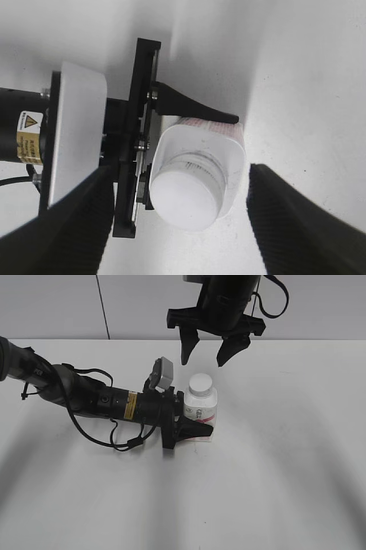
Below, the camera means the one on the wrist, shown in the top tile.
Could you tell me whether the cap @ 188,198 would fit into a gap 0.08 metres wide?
Yes
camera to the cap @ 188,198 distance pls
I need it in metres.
0.144 metres
